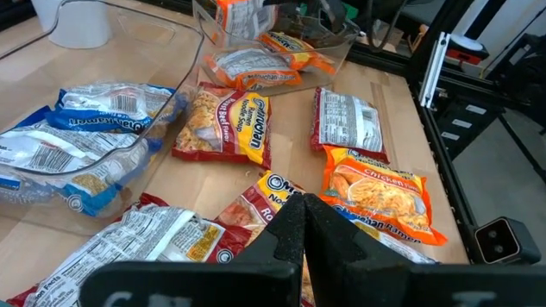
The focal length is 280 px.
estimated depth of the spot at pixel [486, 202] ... 167cm
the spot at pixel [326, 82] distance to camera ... 53cm
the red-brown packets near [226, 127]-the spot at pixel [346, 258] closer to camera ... The spot at pixel [346, 258]
